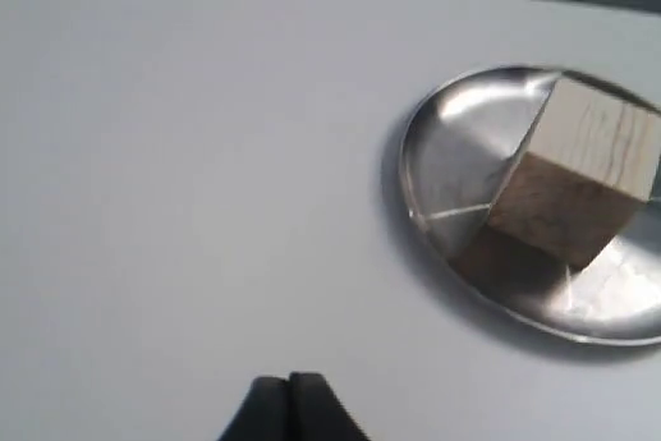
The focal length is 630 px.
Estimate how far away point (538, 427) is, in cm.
39.2
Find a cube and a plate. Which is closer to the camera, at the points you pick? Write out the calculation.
Cube: at (577, 171), depth ~ 40.1 cm
Plate: at (453, 139), depth ~ 50.6 cm
Depths: 40.1 < 50.6
Closer to the camera: cube
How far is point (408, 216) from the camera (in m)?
0.46
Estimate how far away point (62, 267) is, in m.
0.42
